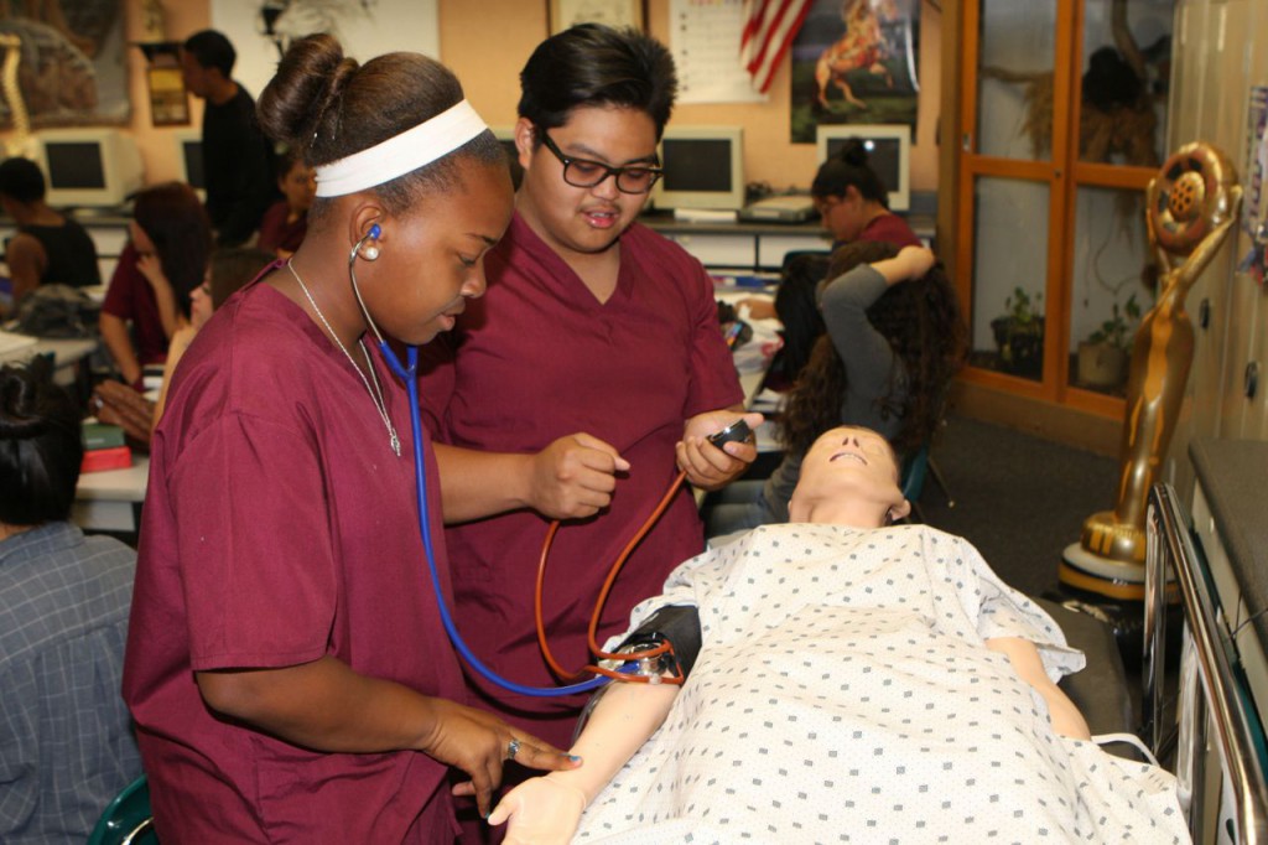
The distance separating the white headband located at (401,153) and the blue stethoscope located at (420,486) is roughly 0.33 m.
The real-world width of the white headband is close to 0.04 m.
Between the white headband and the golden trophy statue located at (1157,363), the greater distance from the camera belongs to the golden trophy statue.
